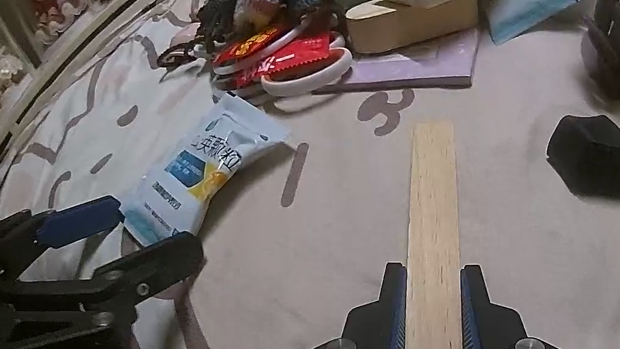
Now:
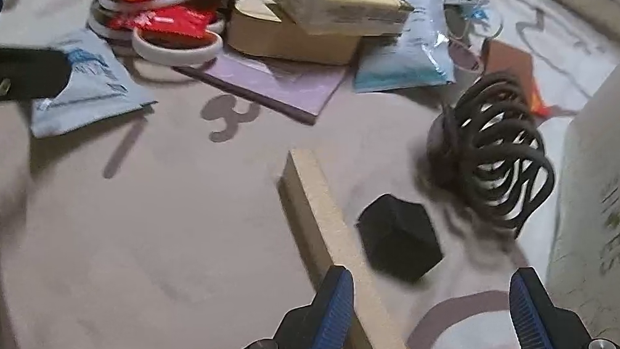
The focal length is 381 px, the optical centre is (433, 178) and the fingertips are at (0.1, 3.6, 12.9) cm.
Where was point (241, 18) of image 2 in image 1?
[357, 23]
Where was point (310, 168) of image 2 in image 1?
[482, 126]
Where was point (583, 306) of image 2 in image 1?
out of view
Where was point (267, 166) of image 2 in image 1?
[440, 138]
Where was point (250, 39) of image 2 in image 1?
[375, 39]
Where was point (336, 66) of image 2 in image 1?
[467, 29]
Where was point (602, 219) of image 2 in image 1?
out of view
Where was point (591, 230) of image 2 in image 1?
out of view
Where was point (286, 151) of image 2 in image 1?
[454, 118]
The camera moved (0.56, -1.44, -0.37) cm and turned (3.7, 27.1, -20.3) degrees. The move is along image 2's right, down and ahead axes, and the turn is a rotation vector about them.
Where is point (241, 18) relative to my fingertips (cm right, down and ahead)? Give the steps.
Match in image 1: (357, 23)
Lens distortion: too large to triangulate
Depth ≈ 18.2 cm
Right of the camera ≈ -10.9 cm
Down from the camera ≈ -9.1 cm
From the fingertips = (right, down, depth) − fingertips = (-10.9, -9.1, 18.2) − (0.1, 3.6, 12.9) = (-11.0, -12.7, 5.3) cm
Between the fingers? no
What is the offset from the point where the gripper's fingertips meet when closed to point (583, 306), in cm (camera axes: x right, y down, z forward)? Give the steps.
Match in image 1: out of view, so can't triangulate
Depth ≈ 14.7 cm
Right of the camera ≈ 6.4 cm
Down from the camera ≈ 5.4 cm
From the fingertips = (right, down, depth) − fingertips = (6.4, 5.4, 14.7) − (0.1, 3.6, 12.9) = (6.3, 1.8, 1.8) cm
Between the fingers? no
